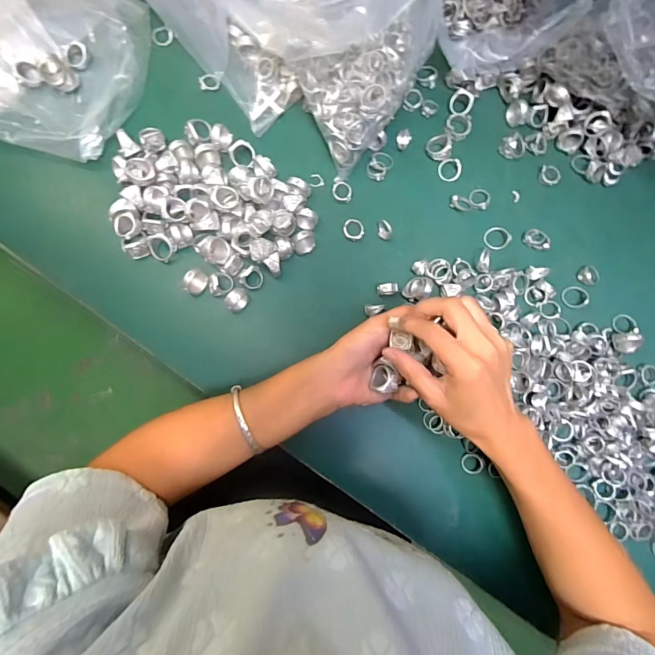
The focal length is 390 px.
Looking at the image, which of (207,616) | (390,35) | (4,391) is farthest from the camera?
(4,391)

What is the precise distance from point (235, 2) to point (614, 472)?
0.65 metres

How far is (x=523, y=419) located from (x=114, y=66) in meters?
0.55

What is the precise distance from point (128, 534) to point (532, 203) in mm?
502

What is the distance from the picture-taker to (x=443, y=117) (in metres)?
0.46

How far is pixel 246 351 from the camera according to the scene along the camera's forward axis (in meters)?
0.43

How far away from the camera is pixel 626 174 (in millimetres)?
469

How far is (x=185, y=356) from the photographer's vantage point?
16.49 inches

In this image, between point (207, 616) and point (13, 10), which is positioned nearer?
point (207, 616)

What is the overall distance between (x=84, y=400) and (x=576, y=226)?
3.942ft

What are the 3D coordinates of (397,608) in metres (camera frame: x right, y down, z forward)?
(0.044, 0.175, 0.245)

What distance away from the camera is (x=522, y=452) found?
306 millimetres

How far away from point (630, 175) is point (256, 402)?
1.668 ft

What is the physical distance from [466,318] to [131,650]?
0.28m

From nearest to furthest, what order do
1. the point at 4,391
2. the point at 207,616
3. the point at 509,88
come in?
the point at 207,616 → the point at 509,88 → the point at 4,391

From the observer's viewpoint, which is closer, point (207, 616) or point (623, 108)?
point (207, 616)

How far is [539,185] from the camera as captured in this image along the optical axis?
0.46 m

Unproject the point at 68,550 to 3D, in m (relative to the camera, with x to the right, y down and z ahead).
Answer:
(-0.130, 0.112, 0.197)

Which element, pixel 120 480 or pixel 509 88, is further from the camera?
pixel 509 88

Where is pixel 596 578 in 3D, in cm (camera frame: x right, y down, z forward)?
(21.3, 19.9, 31.1)

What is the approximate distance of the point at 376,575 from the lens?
25.6 centimetres

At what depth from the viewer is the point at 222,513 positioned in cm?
31.1

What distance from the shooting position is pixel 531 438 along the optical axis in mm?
311
